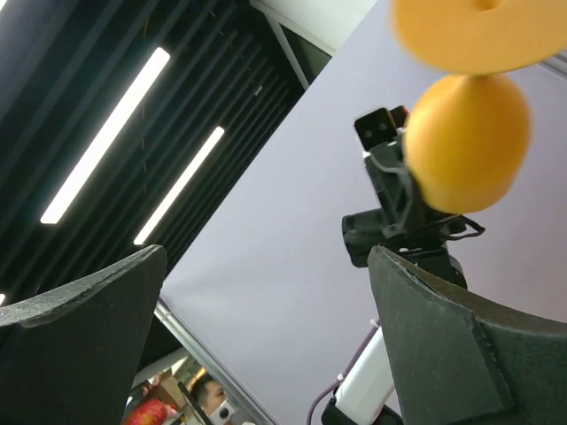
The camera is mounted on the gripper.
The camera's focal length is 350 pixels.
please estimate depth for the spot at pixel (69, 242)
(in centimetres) 219.4
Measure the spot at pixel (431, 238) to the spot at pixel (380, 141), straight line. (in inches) 5.1
